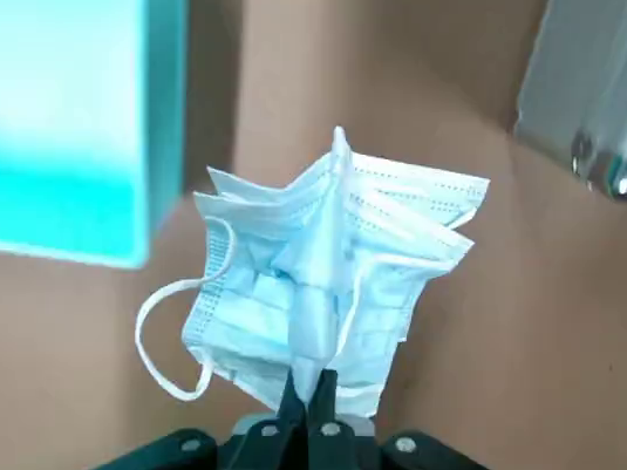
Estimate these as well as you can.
camera range to the surface at [354, 125]: 35.2 cm.
the surface at [397, 400] depth from viewpoint: 45.7 cm.
the surface at [445, 224] / the surface at [426, 304] distance: 24.1 cm.
the surface at [397, 400] / the surface at [502, 445] distance: 13.3 cm.
nearer of the surface at [445, 224] and the surface at [426, 304]: The surface at [445, 224].
range to the surface at [280, 313]: 15.4 cm.
the surface at [502, 445] camera depth: 47.4 cm.
direct distance the surface at [280, 313]–the surface at [145, 422]: 41.2 cm.
